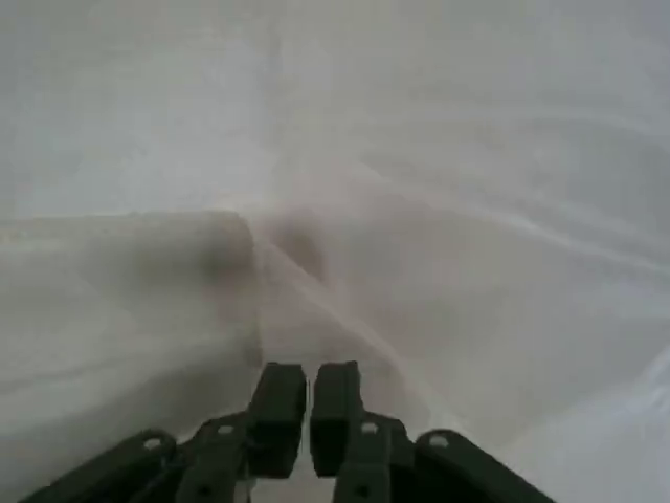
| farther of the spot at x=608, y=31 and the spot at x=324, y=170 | the spot at x=608, y=31 |
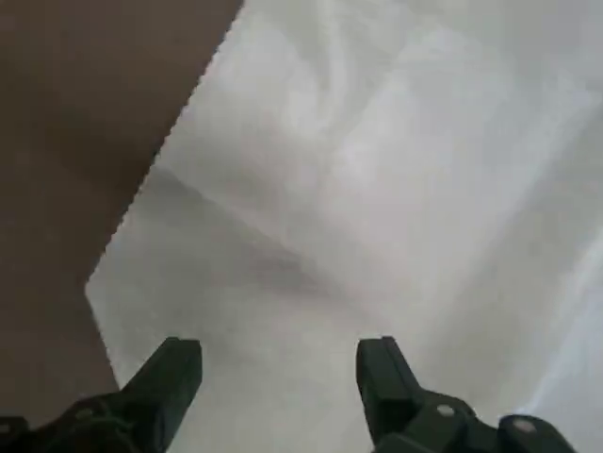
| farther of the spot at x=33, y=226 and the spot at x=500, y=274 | the spot at x=500, y=274 |
